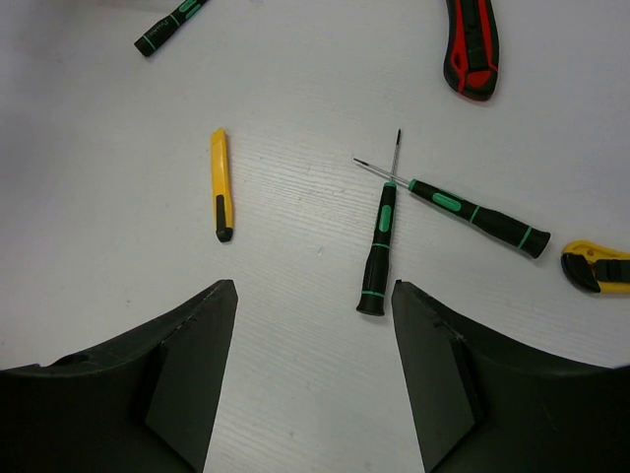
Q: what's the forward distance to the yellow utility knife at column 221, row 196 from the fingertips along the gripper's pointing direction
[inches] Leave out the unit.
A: 5.9
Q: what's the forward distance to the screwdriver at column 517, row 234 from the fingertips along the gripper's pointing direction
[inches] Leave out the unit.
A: 3.3
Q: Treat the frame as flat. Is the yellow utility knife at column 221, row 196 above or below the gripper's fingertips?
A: above
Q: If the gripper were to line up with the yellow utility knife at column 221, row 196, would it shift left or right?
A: left
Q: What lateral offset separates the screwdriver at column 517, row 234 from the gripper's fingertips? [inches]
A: right 5.2
